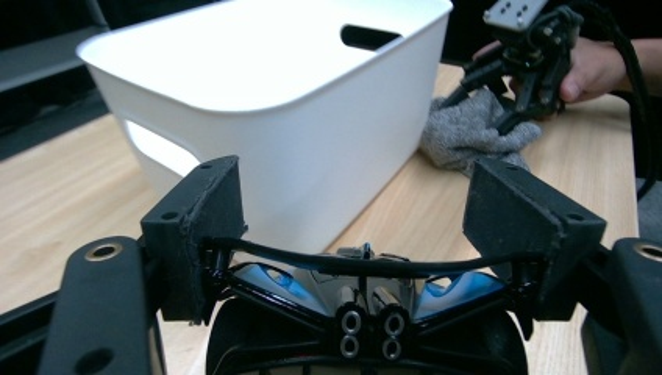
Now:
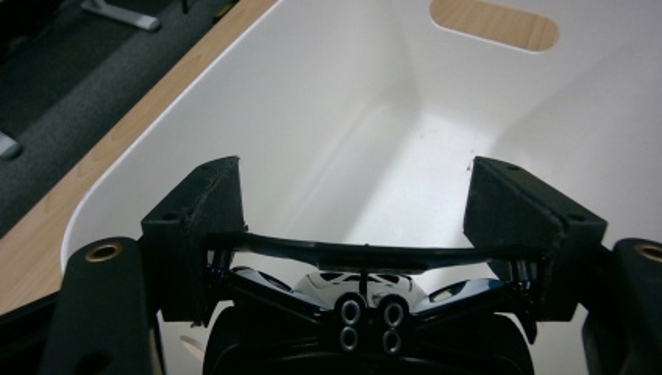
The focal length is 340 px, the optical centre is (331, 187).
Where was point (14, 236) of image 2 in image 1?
[12, 161]
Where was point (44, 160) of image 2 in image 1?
hidden
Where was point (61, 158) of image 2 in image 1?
hidden
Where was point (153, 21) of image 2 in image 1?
hidden
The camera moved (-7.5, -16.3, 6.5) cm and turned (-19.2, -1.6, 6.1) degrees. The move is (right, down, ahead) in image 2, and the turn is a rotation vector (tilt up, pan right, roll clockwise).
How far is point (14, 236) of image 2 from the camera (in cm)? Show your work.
In image 1: (12, 161)
Lens distortion: small
Corrected for the turn = (12, 161) rotated by (19.2, 1.6, -6.1) degrees = (2, 78)
Parallax in y = 78 - 236 = -158 px
Pixels from centre = 78 - 187 = -109 px
Depth = (focal length · move down - pixels from centre · move ahead) / parallax = (340 · (-16.3) - (-109) · 6.5) / (-158) = (-5542 - (-708.5)) / (-158) = -4833.5 / (-158) = 30.6 cm
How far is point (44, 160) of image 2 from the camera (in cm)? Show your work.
In image 1: hidden, so can't triangulate
Estimated depth ≈ 123.6 cm
